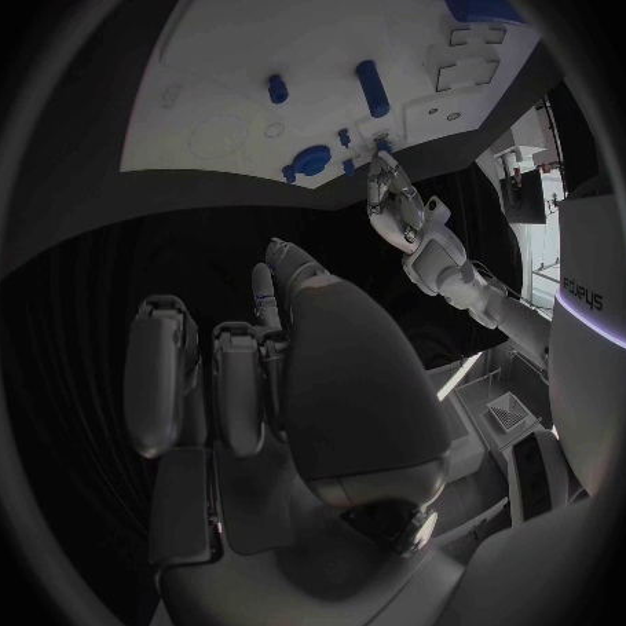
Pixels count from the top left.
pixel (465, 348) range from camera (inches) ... 46.2
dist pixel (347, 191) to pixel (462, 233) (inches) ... 46.9
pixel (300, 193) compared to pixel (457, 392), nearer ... pixel (300, 193)
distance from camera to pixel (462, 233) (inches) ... 43.3
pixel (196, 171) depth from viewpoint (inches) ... 6.7
